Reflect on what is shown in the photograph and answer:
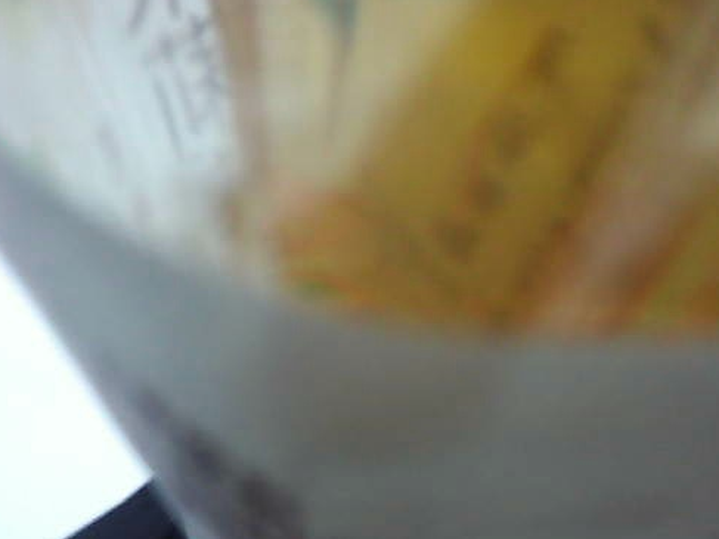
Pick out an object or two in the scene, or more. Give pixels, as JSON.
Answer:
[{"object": "blurred bottle label", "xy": [504, 194]}]

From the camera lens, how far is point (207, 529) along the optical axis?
3.49 inches

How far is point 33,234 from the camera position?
15.14 inches

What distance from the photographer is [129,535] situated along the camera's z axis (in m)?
0.080

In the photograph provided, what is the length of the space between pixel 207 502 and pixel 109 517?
0.038ft

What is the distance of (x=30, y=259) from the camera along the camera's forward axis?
0.381 metres

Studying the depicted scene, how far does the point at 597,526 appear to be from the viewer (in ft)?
0.262

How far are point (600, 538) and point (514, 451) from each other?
0.122 metres

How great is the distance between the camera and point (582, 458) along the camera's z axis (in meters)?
0.094

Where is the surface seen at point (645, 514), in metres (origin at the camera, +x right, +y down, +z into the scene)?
(0.034, 0.029, 0.079)

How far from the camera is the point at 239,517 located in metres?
0.100

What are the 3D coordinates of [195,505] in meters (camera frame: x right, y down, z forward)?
(-0.020, 0.030, 0.086)

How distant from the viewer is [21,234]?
387mm
